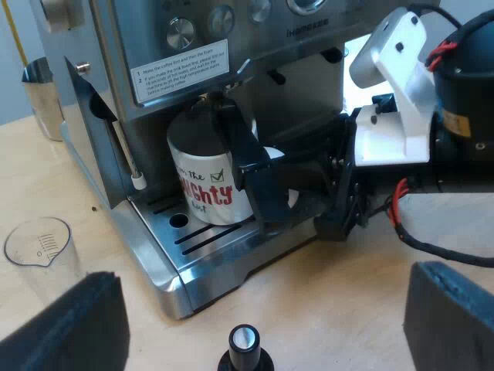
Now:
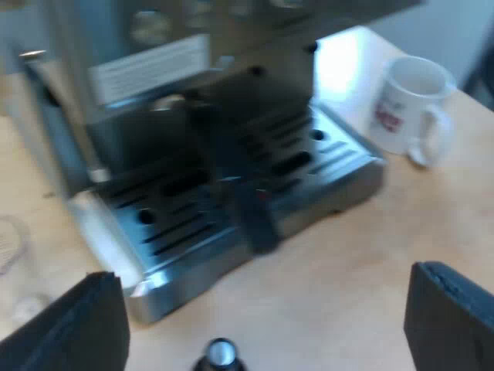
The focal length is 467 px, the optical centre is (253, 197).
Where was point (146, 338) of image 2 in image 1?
[178, 333]
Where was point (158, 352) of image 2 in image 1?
[190, 346]
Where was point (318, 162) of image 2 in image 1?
hidden
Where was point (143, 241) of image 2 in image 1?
[175, 242]
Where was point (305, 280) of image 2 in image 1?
[330, 281]
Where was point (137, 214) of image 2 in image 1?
[170, 219]
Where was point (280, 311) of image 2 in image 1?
[306, 309]
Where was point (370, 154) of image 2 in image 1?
hidden
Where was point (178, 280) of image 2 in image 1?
[206, 277]
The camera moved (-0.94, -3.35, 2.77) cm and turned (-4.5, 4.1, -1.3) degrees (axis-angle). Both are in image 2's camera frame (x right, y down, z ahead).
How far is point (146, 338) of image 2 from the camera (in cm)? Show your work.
Match in image 1: (178, 333)
Lens distortion: small
Without the rotation = (178, 333) rotated by (4.5, -4.1, 1.3) degrees = (142, 294)
Parallax in y = 294 − 338 = -44 px
Pixels from centre = 294 − 197 = 97 px
Depth = (focal length × move down − pixels from centre × move ahead) ÷ parallax = (467 × (-3.35) − 97 × 2.77) ÷ (-44) = (-1564.45 − 268.69) ÷ (-44) = -1833.14 ÷ (-44) = 41.7 cm
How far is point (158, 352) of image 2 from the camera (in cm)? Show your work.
Match in image 1: (190, 346)
Lens distortion: small
Without the rotation = (190, 346) rotated by (4.5, -4.1, 1.3) degrees = (154, 306)
Parallax in y = 306 − 352 = -46 px
Pixels from centre = 306 − 197 = 109 px
Depth = (focal length × move down − pixels from centre × move ahead) ÷ parallax = (467 × (-3.35) − 109 × 2.77) ÷ (-46) = (-1564.45 − 301.93) ÷ (-46) = -1866.38 ÷ (-46) = 40.6 cm
